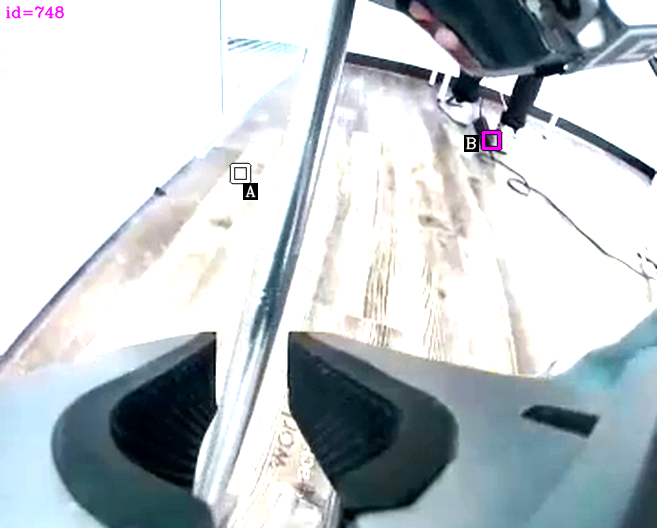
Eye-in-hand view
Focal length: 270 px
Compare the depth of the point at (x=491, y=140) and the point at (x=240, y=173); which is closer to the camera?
the point at (x=240, y=173)
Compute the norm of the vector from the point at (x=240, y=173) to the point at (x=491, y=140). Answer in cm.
111.4 centimeters
